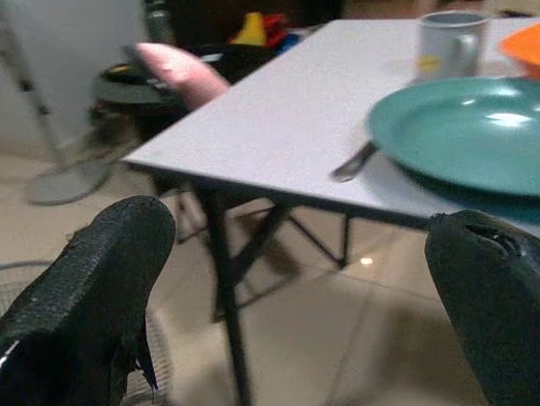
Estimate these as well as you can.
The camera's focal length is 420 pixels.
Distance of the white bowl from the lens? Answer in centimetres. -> I can't spot any white bowl.
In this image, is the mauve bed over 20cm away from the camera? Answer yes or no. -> I don't see any mauve bed in this image.
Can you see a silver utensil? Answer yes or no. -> Yes
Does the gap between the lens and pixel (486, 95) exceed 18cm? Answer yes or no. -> Yes
